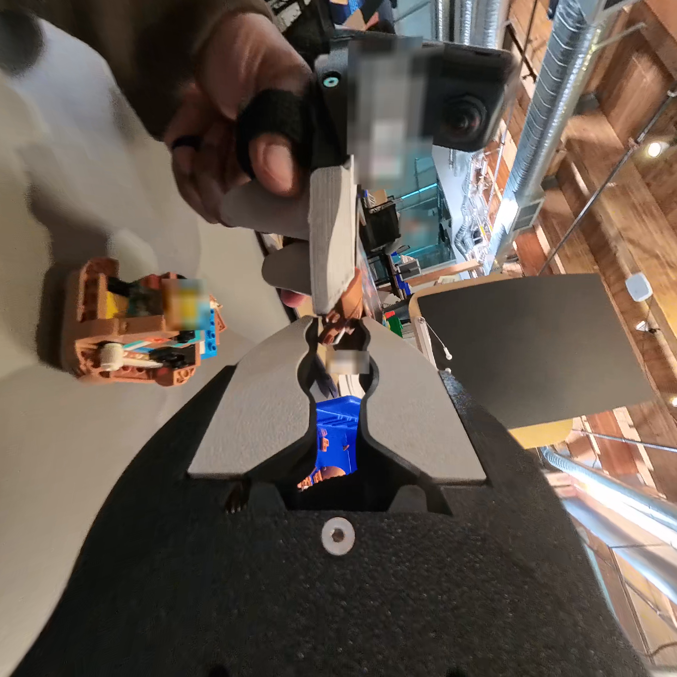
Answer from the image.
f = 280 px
Say the depth of pixel (243, 114). Answer in mm. Tell me briefly.
Answer:
Close to 114 mm.
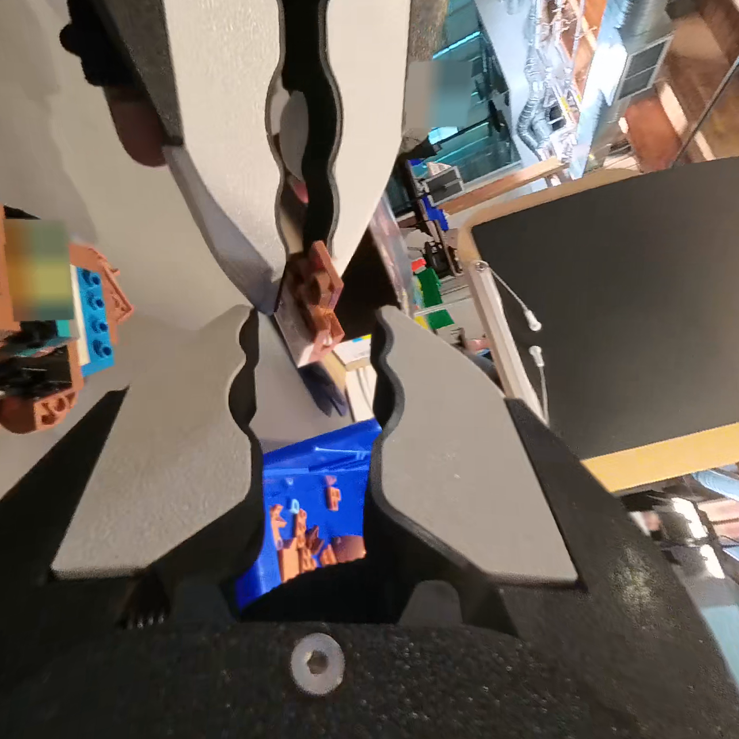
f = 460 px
Say the depth of pixel (364, 447). Answer in mm. Tell me briefly.
Answer:
Close to 203 mm.
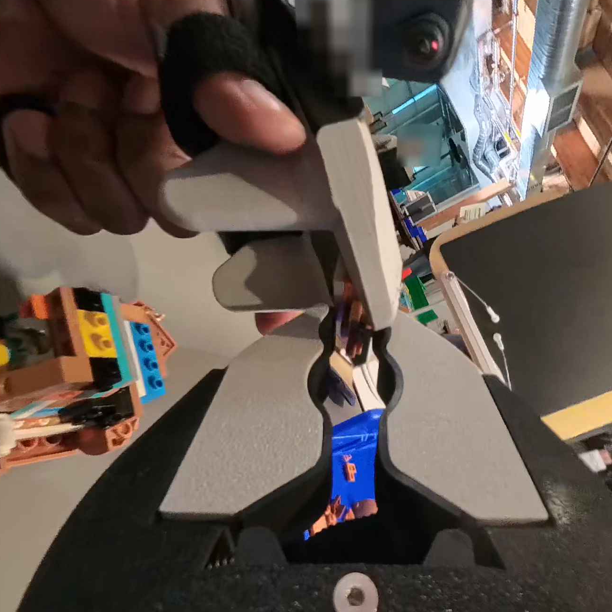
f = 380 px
Say the depth of pixel (580, 415). Answer in mm. Tell me briefly.
Answer:
Close to 455 mm.
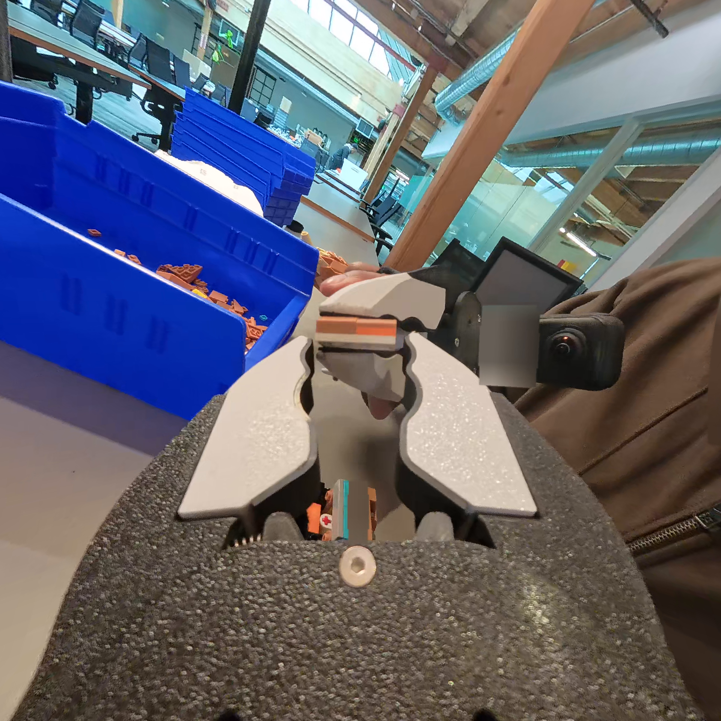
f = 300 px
Say the depth of pixel (263, 570). Answer in mm. Tell me briefly.
Answer:
Close to 49 mm.
